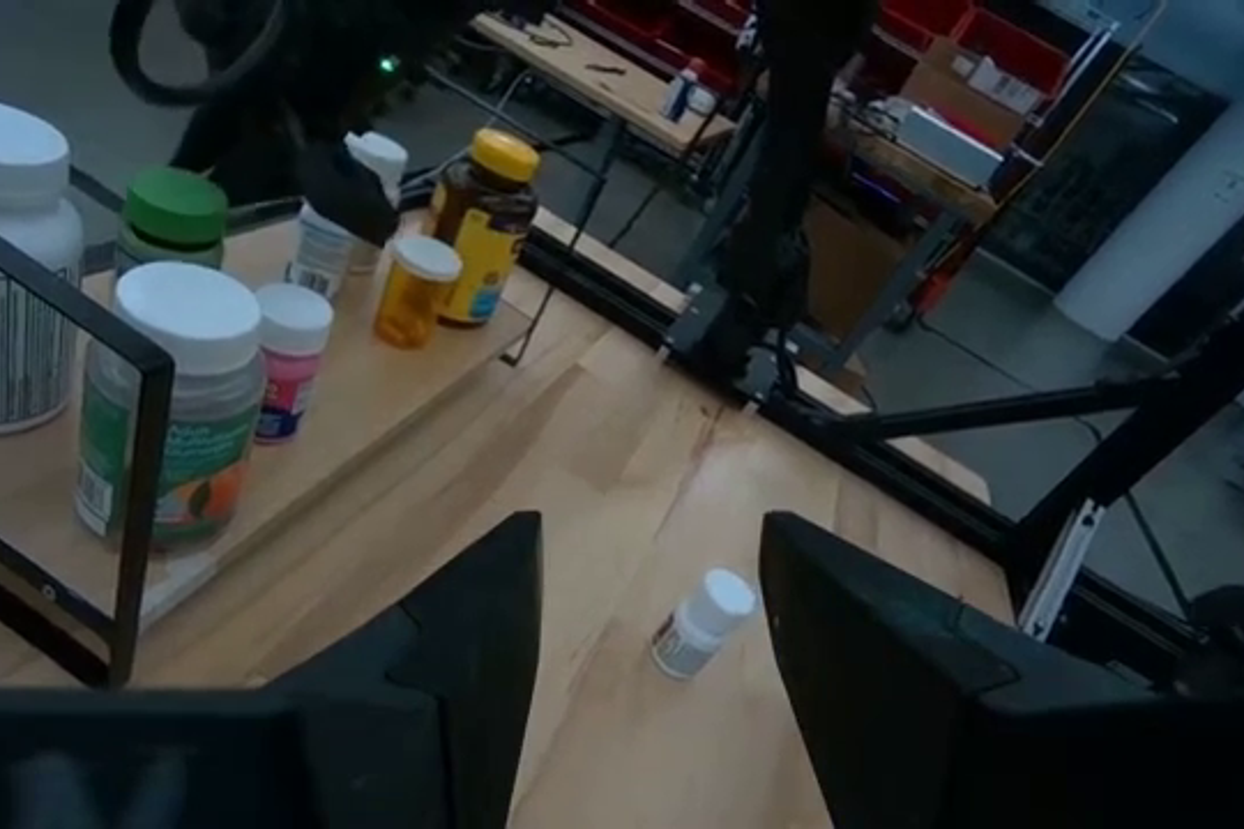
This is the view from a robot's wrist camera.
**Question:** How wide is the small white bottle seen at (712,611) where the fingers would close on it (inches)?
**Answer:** 1.3 inches wide.

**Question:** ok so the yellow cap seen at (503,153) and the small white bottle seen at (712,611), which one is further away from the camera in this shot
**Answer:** The yellow cap is the farther one.

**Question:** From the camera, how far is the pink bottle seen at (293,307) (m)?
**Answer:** Its depth is about 0.367 meters.

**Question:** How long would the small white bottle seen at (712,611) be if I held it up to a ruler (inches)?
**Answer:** Approximately 3.0 inches.

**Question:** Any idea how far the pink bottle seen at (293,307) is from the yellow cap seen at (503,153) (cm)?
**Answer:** ~21.5 centimeters

